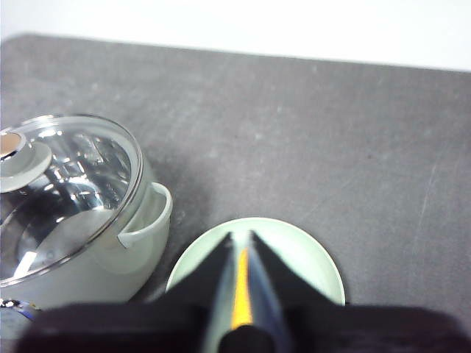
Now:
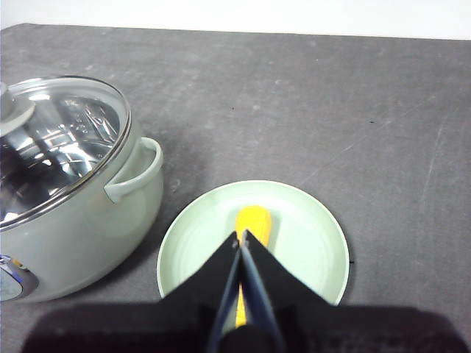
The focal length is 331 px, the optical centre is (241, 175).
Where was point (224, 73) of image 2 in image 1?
[227, 97]
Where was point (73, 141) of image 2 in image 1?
[83, 172]
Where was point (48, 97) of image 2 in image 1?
[60, 133]
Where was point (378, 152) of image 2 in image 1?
[375, 189]
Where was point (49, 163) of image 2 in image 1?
[59, 194]
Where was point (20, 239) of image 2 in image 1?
[41, 288]
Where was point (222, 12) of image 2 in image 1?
[226, 33]
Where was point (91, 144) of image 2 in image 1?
[101, 176]
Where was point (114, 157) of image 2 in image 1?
[128, 205]
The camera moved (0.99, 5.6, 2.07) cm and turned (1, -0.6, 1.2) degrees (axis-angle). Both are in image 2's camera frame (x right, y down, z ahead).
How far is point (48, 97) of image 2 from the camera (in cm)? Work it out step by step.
In image 1: (60, 133)
Lens distortion: small
With the camera's turn undone = (60, 133) rotated by (-1, 0.6, -1.2) degrees = (64, 143)
Shift in y = 143 - 97 = 46 px
Pixels from centre = 143 - 175 = -32 px
Depth = (focal length * move down - pixels from centre * move ahead) / shift = (331 * 5.6 - (-32) * 2.07) / 46 = (1853.6 - (-66.24)) / 46 = 1919.84 / 46 = 41.7 cm
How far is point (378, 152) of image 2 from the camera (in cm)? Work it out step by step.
In image 1: (375, 189)
Lens distortion: small
With the camera's turn undone = (375, 189) rotated by (-1, 0.6, -1.2) degrees = (379, 192)
Shift in y = 192 - 152 = 40 px
Pixels from centre = 192 - 175 = 17 px
Depth = (focal length * move down - pixels from centre * move ahead) / shift = (331 * 5.6 - 17 * 2.07) / 40 = (1853.6 - 35.19) / 40 = 1818.41 / 40 = 45.5 cm
